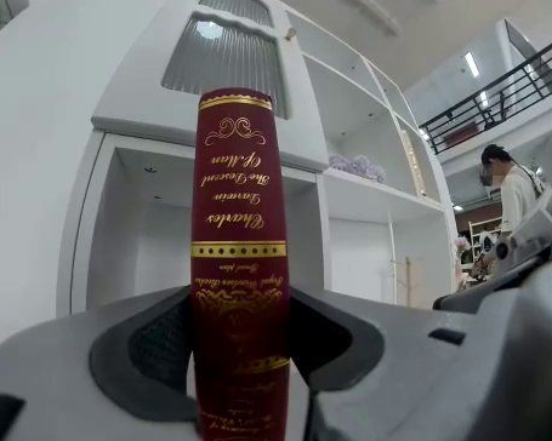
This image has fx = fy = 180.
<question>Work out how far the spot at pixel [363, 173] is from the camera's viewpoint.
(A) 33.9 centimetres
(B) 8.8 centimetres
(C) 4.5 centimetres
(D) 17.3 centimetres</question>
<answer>A</answer>
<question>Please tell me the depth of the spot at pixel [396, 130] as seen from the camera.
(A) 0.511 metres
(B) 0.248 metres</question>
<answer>A</answer>
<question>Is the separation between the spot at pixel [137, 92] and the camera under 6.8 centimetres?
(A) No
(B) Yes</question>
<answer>A</answer>
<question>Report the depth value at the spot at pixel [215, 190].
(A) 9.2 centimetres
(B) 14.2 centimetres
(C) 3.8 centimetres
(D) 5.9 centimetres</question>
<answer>A</answer>
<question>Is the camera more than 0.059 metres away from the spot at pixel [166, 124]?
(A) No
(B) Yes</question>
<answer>B</answer>
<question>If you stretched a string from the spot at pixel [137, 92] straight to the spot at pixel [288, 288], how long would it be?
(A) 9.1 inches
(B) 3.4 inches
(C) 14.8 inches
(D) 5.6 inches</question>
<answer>A</answer>
